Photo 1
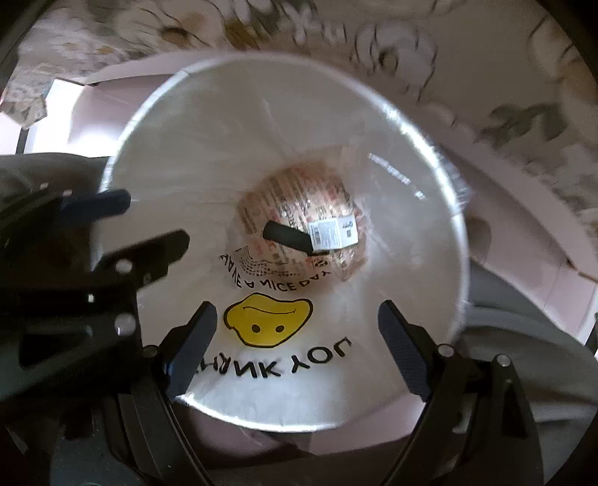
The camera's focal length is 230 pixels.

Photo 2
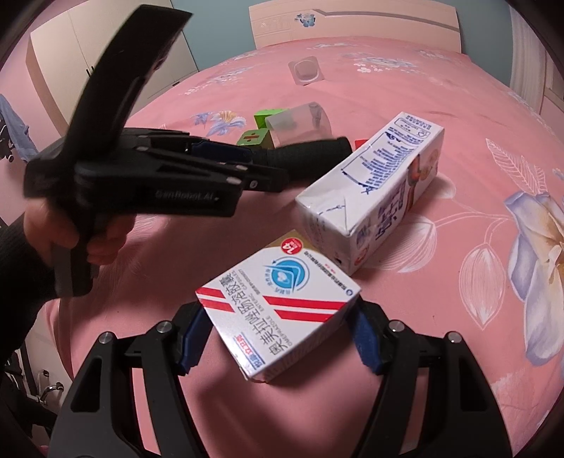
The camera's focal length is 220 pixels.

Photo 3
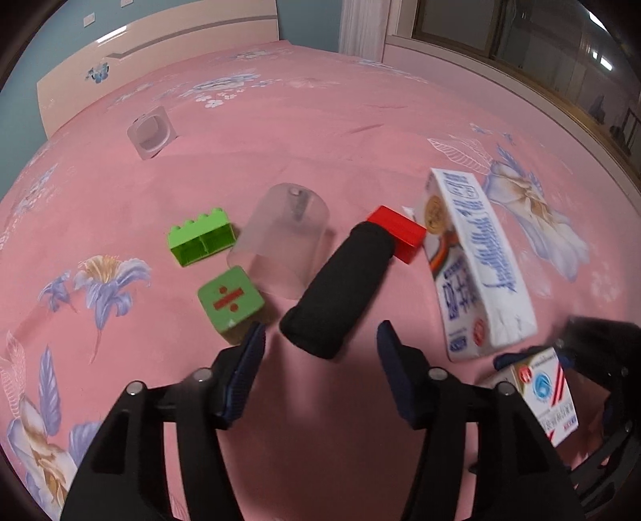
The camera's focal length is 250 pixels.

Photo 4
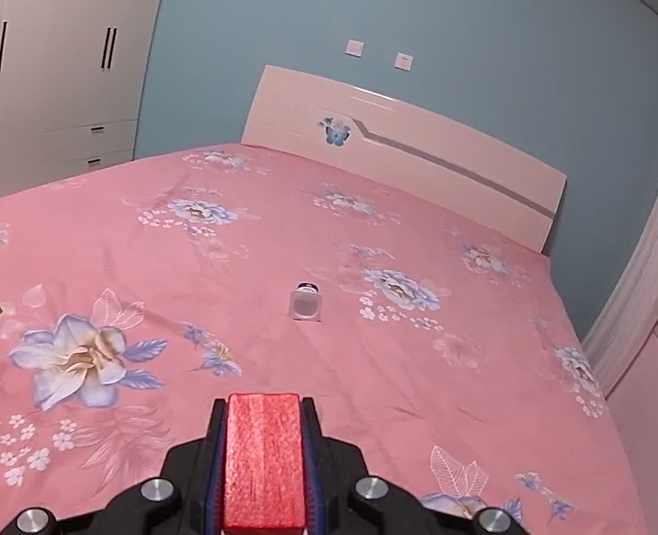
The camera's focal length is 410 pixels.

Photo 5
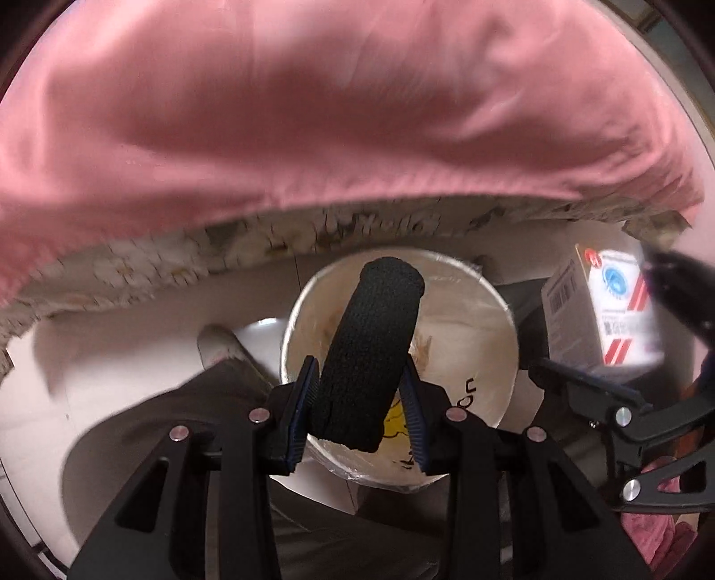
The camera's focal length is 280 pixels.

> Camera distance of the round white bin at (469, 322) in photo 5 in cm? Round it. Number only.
34
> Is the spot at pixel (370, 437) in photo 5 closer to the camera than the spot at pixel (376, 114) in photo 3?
Yes.
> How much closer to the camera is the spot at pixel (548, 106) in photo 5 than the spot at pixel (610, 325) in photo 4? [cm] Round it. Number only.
169
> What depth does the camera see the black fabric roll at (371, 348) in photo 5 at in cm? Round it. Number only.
10
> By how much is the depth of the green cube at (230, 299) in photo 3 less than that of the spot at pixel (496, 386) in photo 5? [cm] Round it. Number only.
16
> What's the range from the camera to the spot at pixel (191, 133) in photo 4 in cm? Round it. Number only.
244
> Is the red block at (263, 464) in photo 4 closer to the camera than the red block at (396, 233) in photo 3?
Yes.
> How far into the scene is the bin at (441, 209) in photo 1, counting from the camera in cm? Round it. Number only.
9
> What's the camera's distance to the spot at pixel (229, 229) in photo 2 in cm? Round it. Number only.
16
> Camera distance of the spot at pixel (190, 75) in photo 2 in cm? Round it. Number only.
187
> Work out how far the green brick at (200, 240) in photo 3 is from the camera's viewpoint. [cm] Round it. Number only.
14
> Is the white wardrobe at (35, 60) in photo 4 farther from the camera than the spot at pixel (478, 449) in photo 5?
Yes.
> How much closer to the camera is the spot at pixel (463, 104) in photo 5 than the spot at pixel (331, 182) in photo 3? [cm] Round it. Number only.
11
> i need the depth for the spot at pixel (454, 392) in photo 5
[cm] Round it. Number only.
35
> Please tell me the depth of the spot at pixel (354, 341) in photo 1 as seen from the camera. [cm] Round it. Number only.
19
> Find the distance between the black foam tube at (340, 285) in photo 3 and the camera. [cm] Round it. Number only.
13
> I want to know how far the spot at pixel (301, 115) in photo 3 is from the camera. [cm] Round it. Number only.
30
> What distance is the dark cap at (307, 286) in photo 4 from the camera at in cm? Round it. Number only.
82
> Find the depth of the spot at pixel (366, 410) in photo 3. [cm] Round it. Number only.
11
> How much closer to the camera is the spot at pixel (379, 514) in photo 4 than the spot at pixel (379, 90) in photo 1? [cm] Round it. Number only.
4
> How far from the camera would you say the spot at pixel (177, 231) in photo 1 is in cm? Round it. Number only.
11
